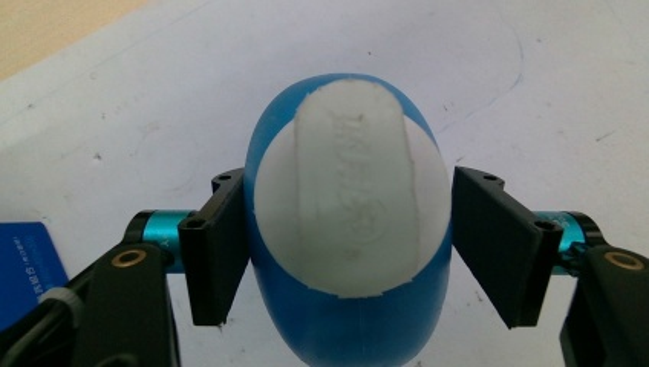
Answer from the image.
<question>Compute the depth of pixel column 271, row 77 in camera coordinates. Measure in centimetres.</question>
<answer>Approx. 25.1 centimetres</answer>
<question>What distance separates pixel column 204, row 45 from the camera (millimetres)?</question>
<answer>Approx. 255 millimetres</answer>
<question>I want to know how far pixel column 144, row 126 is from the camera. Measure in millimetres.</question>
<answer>Approx. 250 millimetres</answer>
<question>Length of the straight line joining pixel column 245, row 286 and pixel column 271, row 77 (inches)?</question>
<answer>Approx. 6.1 inches</answer>
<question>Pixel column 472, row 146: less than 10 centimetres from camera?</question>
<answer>No</answer>
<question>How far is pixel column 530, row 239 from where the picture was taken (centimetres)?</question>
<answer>Approx. 7.4 centimetres</answer>
